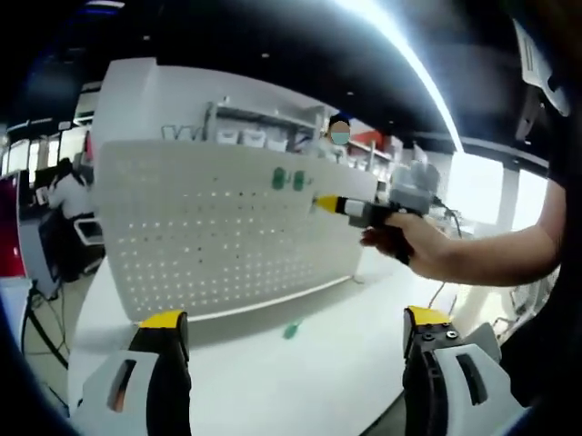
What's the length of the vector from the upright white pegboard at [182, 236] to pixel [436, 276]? About 0.401 m apart.
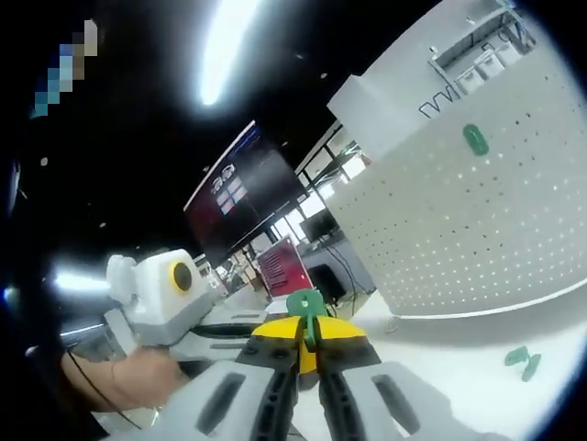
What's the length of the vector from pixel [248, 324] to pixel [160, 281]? About 0.077 m apart.
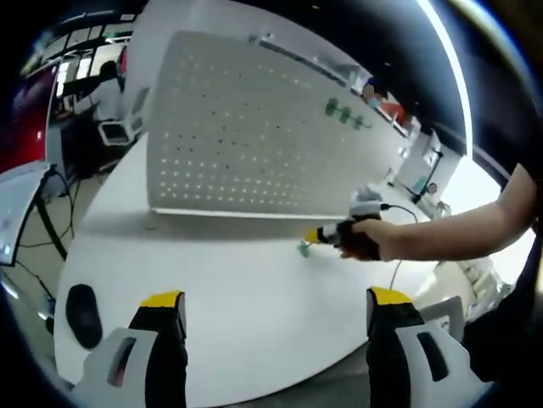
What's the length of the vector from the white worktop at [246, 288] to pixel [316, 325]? About 0.143 m apart.
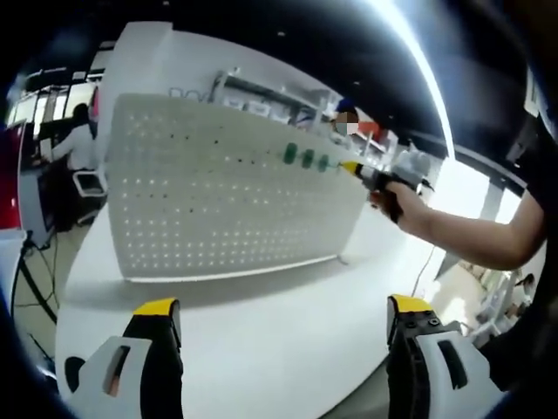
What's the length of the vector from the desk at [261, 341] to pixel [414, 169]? About 0.440 m apart.
